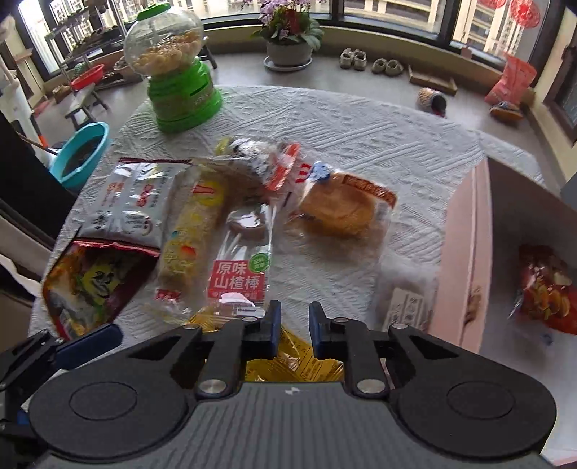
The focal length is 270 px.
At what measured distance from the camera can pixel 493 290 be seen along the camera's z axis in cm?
15.3

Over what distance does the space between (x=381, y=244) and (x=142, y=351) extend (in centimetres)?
15.9

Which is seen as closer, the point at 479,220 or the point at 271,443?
the point at 271,443

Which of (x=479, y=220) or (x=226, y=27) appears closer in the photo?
(x=479, y=220)

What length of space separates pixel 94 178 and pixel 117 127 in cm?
133.0

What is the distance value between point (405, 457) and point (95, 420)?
0.06m

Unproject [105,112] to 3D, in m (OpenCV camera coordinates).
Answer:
(-1.199, -0.845, 1.272)

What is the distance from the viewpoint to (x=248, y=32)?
1278 mm

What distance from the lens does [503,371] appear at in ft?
0.16

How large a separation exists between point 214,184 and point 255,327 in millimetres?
134

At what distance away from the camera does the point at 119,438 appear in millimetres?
33

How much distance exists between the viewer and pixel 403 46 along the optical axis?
1.15m

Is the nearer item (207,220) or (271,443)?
(271,443)

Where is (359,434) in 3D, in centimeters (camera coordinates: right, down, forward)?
(1.3, 3.6, 4.1)

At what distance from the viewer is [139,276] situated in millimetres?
172

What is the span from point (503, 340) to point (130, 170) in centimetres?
32.4

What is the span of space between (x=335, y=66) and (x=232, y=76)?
1.930 feet

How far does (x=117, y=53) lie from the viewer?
141.3 cm

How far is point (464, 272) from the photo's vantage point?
12.3cm

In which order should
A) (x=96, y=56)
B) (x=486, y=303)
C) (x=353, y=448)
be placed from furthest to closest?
1. (x=96, y=56)
2. (x=486, y=303)
3. (x=353, y=448)

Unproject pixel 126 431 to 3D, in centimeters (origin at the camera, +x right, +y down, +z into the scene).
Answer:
(-3.2, 3.7, 3.5)

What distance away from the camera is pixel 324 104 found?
25.0cm

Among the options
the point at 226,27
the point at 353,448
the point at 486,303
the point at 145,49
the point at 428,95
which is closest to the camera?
the point at 353,448
